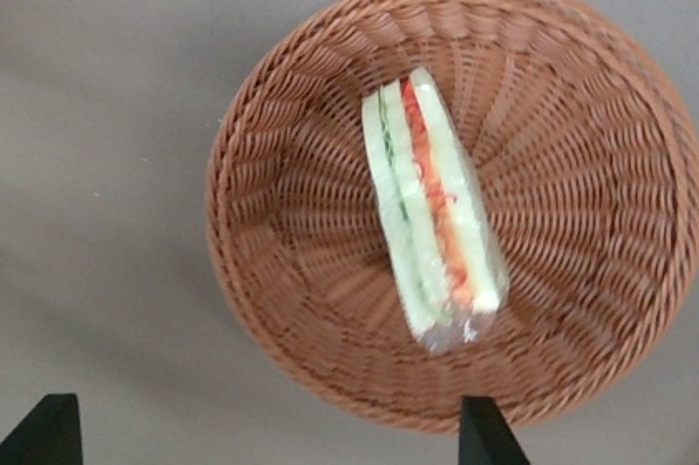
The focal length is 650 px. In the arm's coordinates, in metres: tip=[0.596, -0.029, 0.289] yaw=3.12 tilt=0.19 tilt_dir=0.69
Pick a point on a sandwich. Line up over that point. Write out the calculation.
Sandwich: pixel (430, 216)
Where the gripper would land: (362, 160)
Gap right in the image ≈ 0.043 m
Gap up in the image ≈ -0.012 m
Image right, in the arm's axes = (cos(yaw), sin(yaw)) = (cos(3.12), sin(3.12)) = (-1.000, 0.022)
Image up, in the arm's axes = (-sin(yaw), cos(yaw)) = (-0.022, -1.000)
Move = gap right × image right + gap up × image up = 0.043 × (-1.000, 0.022) + (-0.012) × (-0.022, -1.000) = (-0.043, 0.013) m
New position = tip + move = (0.596, -0.029) + (-0.043, 0.013) = (0.553, -0.016) m
Length of the move = √((-0.043)² + 0.013²) = 0.045 m
Lined up to begin with (within 0.02 m)? 0.045 ≥ 0.02, so no
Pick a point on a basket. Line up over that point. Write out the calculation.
Basket: pixel (618, 288)
Where the gripper would land: (362, 160)
Gap right in the image ≈ 0.164 m
Gap up in the image ≈ -0.076 m
Image right, in the arm's axes = (cos(yaw), sin(yaw)) = (cos(3.12), sin(3.12)) = (-1.000, 0.022)
Image up, in the arm's axes = (-sin(yaw), cos(yaw)) = (-0.022, -1.000)
Move = gap right × image right + gap up × image up = 0.164 × (-1.000, 0.022) + (-0.076) × (-0.022, -1.000) = (-0.162, 0.080) m
New position = tip + move = (0.596, -0.029) + (-0.162, 0.080) = (0.434, 0.051) m
Length of the move = √((-0.162)² + 0.080²) = 0.181 m
Lined up to begin with (within 0.02 m)? 0.181 ≥ 0.02, so no
